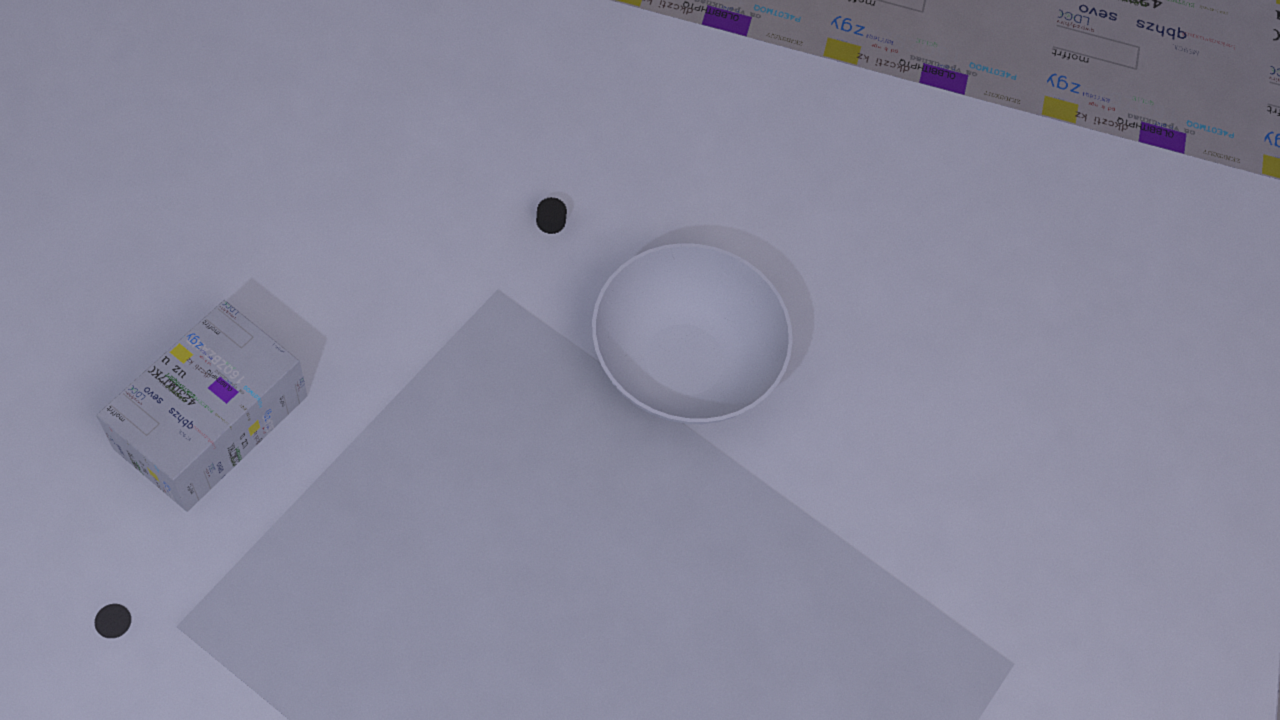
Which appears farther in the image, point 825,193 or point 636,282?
point 825,193

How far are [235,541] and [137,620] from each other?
0.288ft

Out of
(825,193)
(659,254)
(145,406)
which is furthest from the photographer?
(825,193)

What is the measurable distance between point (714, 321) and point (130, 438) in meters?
0.46

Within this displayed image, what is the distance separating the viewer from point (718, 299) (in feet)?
4.15

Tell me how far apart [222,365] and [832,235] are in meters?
0.51

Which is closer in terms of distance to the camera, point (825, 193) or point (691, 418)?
point (691, 418)

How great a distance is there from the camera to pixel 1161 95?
8.325 feet

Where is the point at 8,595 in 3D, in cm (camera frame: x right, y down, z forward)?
(-45.2, 16.9, 112.0)

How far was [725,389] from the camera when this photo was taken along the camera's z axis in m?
1.24

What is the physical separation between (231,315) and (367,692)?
0.30m

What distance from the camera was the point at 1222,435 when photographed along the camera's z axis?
1.27 meters

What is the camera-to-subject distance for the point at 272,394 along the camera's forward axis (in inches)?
45.43

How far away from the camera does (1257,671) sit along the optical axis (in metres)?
1.19

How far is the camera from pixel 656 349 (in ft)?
4.11

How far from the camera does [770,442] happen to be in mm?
1233

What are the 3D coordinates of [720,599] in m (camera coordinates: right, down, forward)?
(0.060, 0.179, 1.169)
